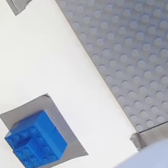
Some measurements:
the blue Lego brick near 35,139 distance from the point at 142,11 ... 11.5 cm
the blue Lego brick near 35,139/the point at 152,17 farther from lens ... the blue Lego brick near 35,139
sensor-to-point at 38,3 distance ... 23.2 cm
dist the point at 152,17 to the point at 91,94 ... 6.9 cm
